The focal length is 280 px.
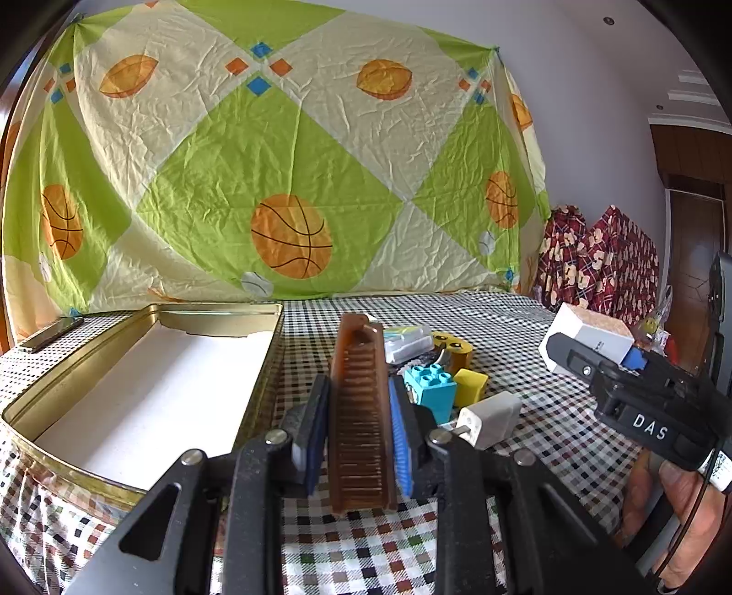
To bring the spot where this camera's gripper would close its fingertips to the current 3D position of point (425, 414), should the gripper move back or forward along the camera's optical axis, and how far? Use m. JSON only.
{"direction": "back", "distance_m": 0.038}

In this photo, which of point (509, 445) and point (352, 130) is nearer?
point (509, 445)

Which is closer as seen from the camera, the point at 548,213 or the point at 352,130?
the point at 352,130

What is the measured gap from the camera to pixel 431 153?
1.775ft

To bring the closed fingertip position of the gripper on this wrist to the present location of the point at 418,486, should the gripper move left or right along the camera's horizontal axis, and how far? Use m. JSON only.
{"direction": "right", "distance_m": 0.017}

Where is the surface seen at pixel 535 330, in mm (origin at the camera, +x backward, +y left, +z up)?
(-440, -328, -32)

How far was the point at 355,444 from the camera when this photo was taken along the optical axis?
0.324 ft

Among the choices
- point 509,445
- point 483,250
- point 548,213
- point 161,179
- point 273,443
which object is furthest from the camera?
point 548,213

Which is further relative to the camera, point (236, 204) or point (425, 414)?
point (236, 204)

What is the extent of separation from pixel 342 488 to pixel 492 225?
28.51 inches

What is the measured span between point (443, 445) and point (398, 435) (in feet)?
0.063

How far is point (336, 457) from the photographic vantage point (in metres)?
0.095

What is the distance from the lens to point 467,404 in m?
0.222

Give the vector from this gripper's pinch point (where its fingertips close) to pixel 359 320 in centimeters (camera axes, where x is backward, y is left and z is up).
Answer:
(-1.4, -0.1, 3.1)

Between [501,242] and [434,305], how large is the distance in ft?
1.006

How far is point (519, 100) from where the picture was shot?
56.7cm

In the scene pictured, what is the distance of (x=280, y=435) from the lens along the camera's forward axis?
0.258ft

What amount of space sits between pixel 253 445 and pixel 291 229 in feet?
1.530

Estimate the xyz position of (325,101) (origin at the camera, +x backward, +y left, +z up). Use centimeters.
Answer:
(-43.3, 6.4, 41.7)

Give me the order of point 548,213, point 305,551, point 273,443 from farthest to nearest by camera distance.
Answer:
point 548,213, point 305,551, point 273,443

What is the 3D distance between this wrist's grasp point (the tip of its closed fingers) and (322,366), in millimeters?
174

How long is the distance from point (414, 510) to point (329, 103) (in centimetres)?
61.6

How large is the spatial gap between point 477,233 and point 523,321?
0.903 ft

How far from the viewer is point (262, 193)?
0.449 m

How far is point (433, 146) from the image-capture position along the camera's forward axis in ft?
1.765

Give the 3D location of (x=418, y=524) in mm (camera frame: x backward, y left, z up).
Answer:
(-118, -33, -115)

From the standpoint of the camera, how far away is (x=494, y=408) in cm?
16.6
